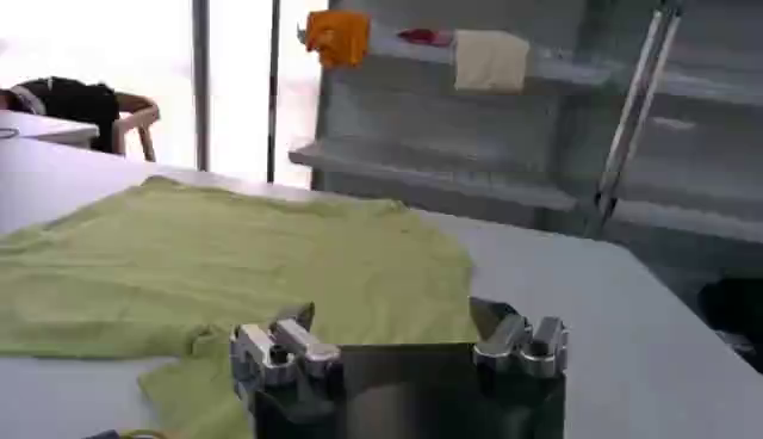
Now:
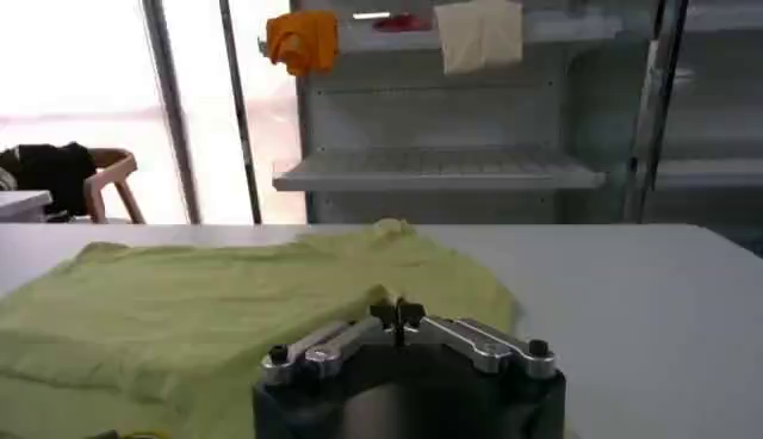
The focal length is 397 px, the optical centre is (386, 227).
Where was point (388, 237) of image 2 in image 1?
[386, 211]
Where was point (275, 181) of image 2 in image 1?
[291, 154]
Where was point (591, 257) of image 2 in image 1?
[534, 251]
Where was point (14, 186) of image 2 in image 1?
[44, 113]
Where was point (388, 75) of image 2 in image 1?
[405, 78]
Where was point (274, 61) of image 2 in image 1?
[309, 49]
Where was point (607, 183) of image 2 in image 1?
[576, 208]
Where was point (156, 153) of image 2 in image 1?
[178, 107]
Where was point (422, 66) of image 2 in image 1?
[436, 78]
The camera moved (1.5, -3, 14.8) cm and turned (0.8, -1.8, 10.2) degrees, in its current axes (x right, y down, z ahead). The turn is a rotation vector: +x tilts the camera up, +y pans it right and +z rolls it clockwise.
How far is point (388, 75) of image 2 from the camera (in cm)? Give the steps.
In image 1: (405, 78)
Lens distortion: small
With the camera's turn undone = (405, 78) rotated by (-0.8, 1.8, -10.2) degrees = (391, 82)
Disparity in y = 82 − 75 = 7 px, too small to triangulate
Depth by eye ≈ 133.5 cm
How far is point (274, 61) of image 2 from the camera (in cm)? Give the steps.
In image 1: (309, 49)
Lens distortion: small
With the camera's turn undone = (309, 49) rotated by (-0.8, 1.8, -10.2) degrees = (293, 72)
Disparity in x = 293 − 274 = 19 px
Pixels from centre = 293 − 386 = -93 px
Depth = (focal length × move right − pixels from centre × move ahead) ÷ disparity = (397 × 1.5 − (-93) × 14.8) ÷ 19 = (595.5 − (-1376.4)) ÷ 19 = 1971.9 ÷ 19 = 103.8 cm
